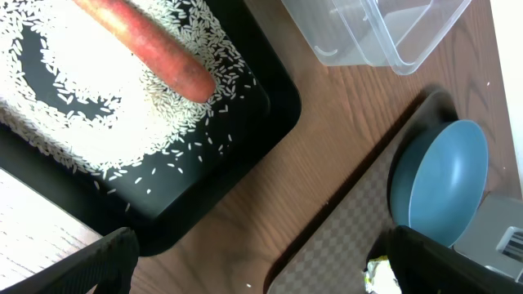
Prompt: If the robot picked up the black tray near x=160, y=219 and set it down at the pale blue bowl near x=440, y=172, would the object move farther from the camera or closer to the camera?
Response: farther

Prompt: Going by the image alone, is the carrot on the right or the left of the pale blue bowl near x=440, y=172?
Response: left

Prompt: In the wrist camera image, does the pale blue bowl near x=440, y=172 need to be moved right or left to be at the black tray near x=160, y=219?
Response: left

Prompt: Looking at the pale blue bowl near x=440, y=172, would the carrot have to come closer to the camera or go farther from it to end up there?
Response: farther

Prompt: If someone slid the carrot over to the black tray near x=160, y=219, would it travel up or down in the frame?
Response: down

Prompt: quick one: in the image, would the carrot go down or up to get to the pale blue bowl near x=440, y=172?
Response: down

